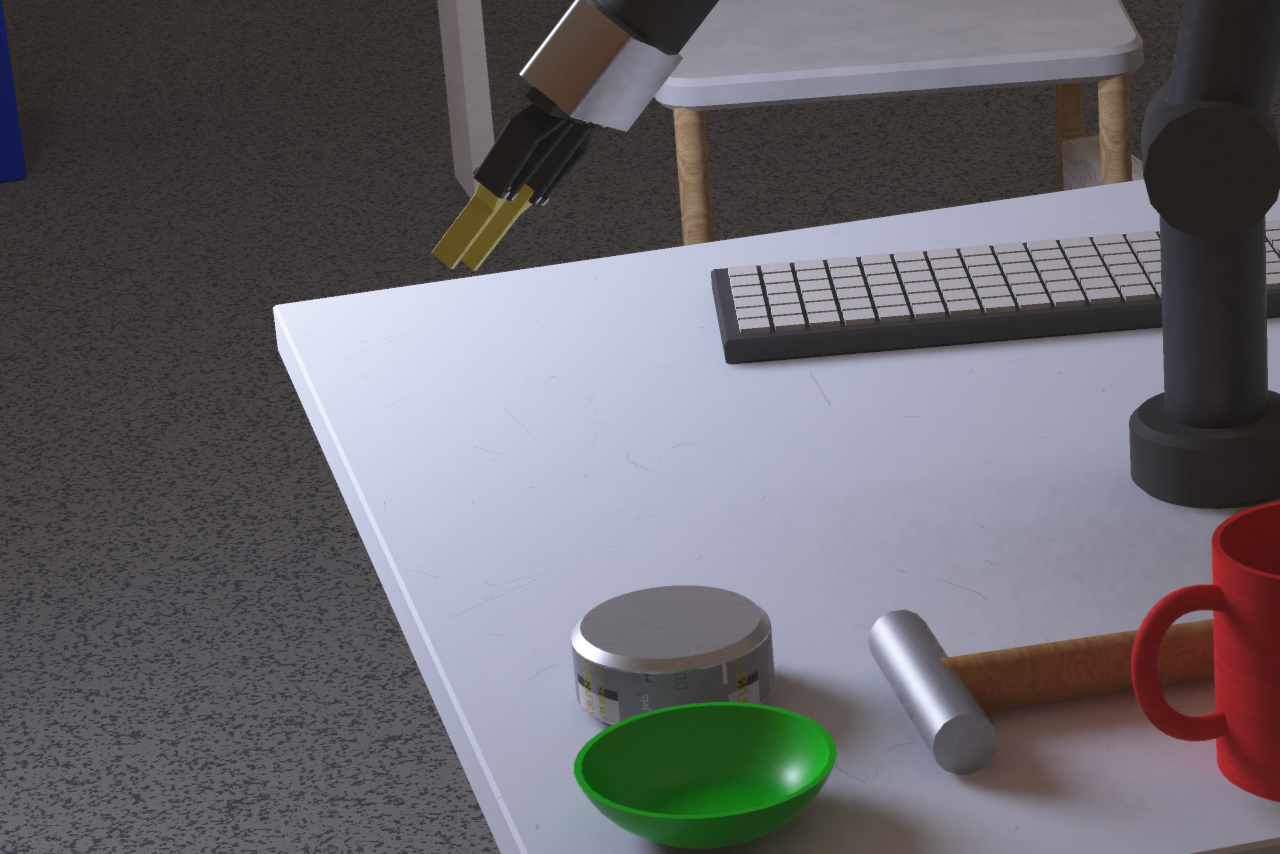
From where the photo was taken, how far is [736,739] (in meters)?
1.427

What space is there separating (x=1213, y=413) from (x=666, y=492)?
0.270 metres

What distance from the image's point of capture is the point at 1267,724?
1.363 metres

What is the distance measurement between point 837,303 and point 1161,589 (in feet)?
1.349

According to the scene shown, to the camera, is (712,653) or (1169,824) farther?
(712,653)

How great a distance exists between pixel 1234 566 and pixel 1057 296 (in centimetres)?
57.3

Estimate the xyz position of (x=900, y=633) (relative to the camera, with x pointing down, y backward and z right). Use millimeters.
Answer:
(87, -1487, 110)

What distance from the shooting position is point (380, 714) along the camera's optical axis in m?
3.022

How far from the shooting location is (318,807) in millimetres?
2862

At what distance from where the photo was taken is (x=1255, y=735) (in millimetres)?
1369

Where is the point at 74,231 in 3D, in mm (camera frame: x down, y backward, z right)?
(-247, -4464, -716)

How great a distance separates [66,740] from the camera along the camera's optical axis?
302.2 centimetres

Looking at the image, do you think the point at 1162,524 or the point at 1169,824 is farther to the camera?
the point at 1162,524

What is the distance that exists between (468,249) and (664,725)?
1.198 feet

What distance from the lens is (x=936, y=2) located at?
332.8cm

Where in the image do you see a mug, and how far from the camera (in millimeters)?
(1236, 652), 1366 millimeters

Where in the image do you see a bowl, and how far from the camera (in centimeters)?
[706, 772], 142.2 centimeters

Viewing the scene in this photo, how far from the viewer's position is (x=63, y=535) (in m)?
3.475

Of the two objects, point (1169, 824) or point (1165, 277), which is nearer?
point (1169, 824)
